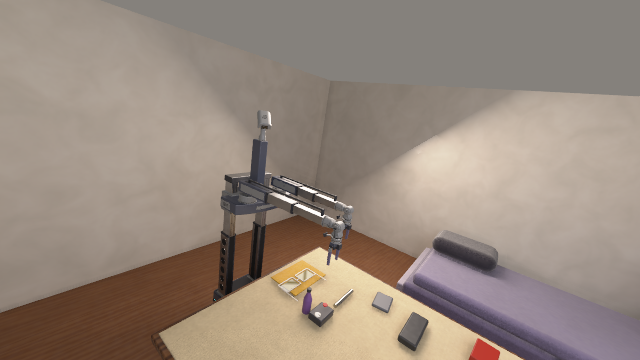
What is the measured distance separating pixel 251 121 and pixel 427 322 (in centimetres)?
315.8

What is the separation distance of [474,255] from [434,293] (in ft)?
2.644

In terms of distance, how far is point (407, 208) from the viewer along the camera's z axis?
4083 millimetres

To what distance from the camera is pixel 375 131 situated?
4.274 metres

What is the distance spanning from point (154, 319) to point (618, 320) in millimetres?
4568

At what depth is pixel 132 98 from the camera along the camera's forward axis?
2.437m

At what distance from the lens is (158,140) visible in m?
2.716

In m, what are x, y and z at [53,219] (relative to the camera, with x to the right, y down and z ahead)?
(-2.417, 0.358, 2.231)

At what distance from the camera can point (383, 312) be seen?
180.5 centimetres

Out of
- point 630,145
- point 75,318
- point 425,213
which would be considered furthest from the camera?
point 425,213

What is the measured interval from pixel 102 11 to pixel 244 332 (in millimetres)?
2830

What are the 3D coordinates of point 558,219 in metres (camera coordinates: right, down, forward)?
(2.877, 0.476, 2.966)

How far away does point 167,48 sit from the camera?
255.0cm

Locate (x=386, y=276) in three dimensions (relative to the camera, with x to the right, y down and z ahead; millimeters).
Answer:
(939, 1363, 3473)

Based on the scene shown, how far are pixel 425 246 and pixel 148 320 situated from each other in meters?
3.709

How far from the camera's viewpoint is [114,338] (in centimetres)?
206.1

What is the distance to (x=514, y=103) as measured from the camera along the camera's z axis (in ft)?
10.150

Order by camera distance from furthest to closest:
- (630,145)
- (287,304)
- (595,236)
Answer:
(595,236), (630,145), (287,304)

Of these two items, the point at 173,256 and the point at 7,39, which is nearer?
the point at 7,39

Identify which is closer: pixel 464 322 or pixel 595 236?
pixel 464 322

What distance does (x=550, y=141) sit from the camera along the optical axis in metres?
2.931

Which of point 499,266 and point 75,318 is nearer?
point 75,318

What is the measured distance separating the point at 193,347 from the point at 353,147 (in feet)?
12.486
